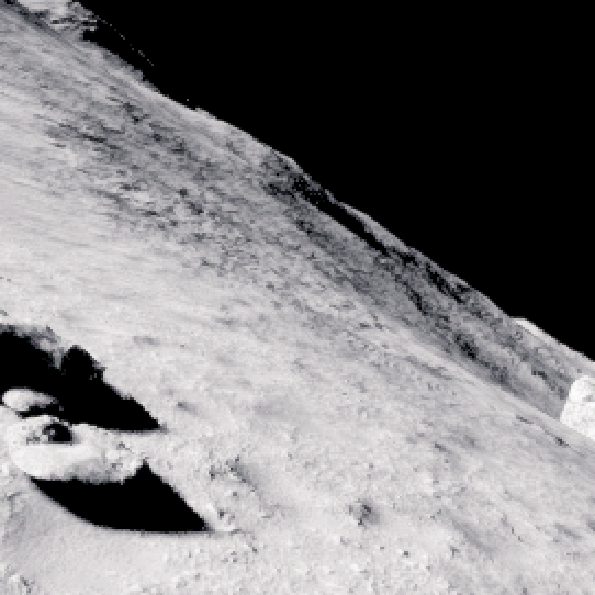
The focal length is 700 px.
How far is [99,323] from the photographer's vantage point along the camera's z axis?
894cm

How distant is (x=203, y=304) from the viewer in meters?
13.8

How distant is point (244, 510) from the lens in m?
5.03

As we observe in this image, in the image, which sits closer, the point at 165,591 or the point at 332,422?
the point at 165,591

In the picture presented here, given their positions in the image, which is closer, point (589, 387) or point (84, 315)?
point (84, 315)

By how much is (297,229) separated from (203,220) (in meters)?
32.3

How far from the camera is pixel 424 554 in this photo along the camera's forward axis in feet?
17.9

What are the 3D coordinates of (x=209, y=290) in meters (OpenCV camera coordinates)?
(-2.04, -0.10, 15.83)

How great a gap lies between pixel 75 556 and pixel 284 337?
10239mm

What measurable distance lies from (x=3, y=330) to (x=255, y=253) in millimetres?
30067

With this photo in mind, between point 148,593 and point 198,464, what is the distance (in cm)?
201

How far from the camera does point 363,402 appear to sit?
1051 cm

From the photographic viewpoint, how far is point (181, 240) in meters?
24.6

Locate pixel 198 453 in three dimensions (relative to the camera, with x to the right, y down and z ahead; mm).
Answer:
(-851, 1333, 5791)

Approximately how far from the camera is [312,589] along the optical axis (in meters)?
4.29

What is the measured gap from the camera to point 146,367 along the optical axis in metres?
7.72

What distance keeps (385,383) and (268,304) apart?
18.8 feet

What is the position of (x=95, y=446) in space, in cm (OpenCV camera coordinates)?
(-140, 103, 461)

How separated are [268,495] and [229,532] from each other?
895 millimetres

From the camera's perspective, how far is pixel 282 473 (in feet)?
19.8

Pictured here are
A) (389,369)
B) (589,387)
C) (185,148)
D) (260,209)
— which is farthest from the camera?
(185,148)

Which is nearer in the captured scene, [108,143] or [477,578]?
[477,578]

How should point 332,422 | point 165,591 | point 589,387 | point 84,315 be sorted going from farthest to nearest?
1. point 589,387
2. point 84,315
3. point 332,422
4. point 165,591
